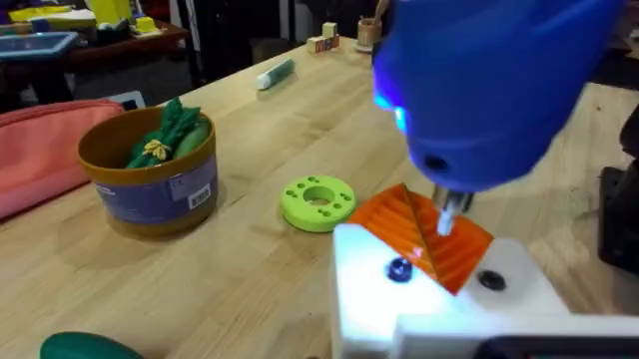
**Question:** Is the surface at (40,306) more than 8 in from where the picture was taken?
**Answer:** Yes.

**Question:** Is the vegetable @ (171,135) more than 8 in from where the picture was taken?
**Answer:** Yes.

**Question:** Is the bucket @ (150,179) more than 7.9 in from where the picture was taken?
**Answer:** Yes.

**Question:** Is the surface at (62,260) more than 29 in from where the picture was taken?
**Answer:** No.

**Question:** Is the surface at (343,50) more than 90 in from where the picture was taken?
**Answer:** No.

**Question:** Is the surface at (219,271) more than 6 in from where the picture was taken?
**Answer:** Yes.

